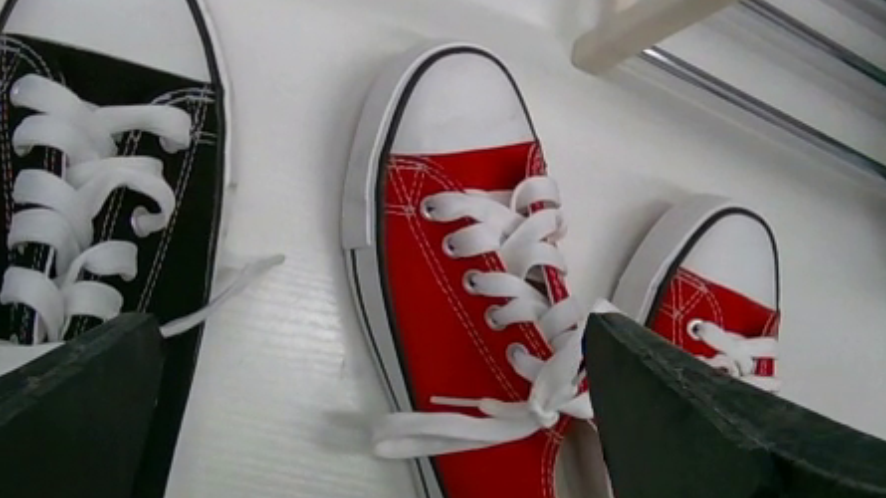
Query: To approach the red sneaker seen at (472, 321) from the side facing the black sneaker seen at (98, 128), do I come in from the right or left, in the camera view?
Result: left
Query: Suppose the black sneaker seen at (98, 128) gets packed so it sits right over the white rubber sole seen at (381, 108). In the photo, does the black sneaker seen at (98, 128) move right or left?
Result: right
